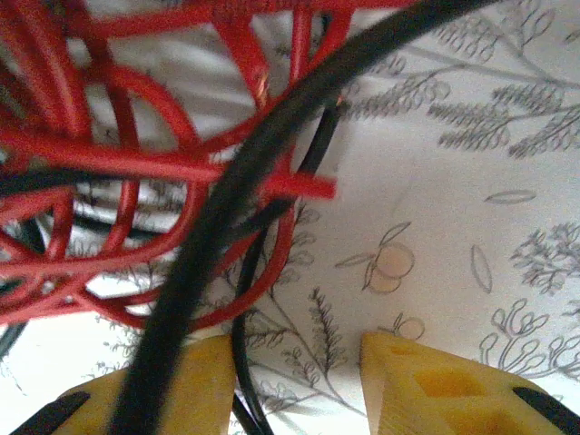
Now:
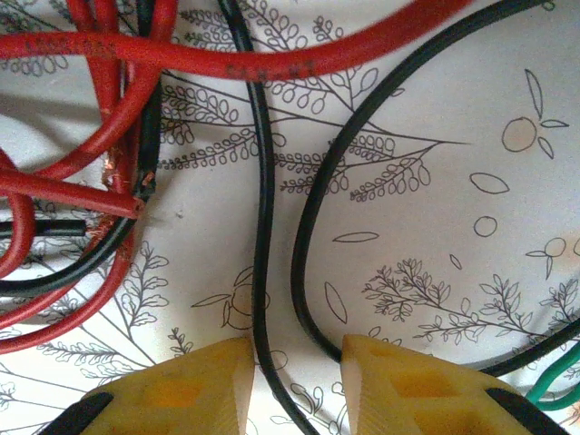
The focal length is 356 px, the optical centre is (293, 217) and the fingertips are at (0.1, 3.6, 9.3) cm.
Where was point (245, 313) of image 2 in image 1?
[387, 275]
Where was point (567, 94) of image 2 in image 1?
out of view
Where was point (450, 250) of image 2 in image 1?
out of view
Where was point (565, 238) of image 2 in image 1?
out of view
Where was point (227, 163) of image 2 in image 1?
[389, 114]
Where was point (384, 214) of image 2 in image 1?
[544, 172]
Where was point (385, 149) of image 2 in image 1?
[552, 99]
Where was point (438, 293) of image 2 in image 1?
out of view
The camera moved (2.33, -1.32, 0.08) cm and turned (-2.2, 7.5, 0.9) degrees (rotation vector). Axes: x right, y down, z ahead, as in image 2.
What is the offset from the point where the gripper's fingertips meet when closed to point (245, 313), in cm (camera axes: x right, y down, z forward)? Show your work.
Match in image 1: (387, 275)
Lens distortion: small
Corrected for the turn = (387, 275) rotated by (2.2, -7.5, -0.9) degrees = (339, 259)
Parallax in x = 339 - 245 = 94 px
Pixels from centre = 339 - 293 = 46 px
Depth = (focal length * move right - pixels from centre * move ahead) / parallax = (356 * 2.33 - 46 * 0.08) / 94 = (829.48 - 3.68) / 94 = 825.8 / 94 = 8.8 cm
Right of the camera = (x - centre x) * depth / focal length = (245 - 293) * 8.8 / 356 = -1.2 cm
Down from the camera = (y - centre y) * depth / focal length = (313 - 217) * 8.8 / 356 = 2.4 cm
Offset = (right, down, depth) - fingertips = (-1.2, 2.4, 8.8) - (0.1, 3.6, 9.3) = (-1.3, -1.2, -0.5) cm
Would closing now pinch that exact spot? maybe
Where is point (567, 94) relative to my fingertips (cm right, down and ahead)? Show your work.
Match in image 1: out of view, so can't triangulate
Depth ≈ 7.8 cm
Right of the camera = (x - centre x) * depth / focal length = (567 - 293) * 7.8 / 356 = 6.0 cm
Down from the camera = (y - centre y) * depth / focal length = (94 - 217) * 7.8 / 356 = -2.7 cm
Offset = (right, down, depth) - fingertips = (6.0, -2.7, 7.8) - (0.1, 3.6, 9.3) = (5.9, -6.3, -1.5) cm
Would closing now pinch that exact spot? no
